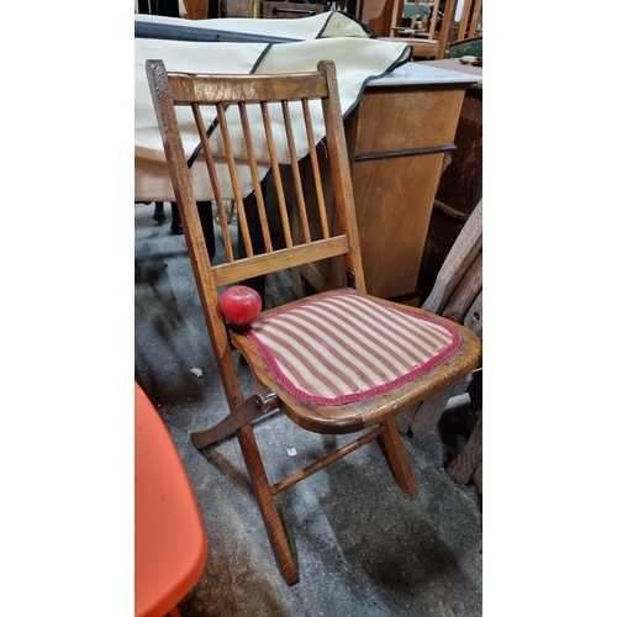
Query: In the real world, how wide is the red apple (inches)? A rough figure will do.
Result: 3 in
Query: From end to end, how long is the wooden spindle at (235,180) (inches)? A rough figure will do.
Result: 11 in
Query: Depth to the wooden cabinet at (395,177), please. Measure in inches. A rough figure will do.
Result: 53 in
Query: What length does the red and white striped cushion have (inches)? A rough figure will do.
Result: 13 in
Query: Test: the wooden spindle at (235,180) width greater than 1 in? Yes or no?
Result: No
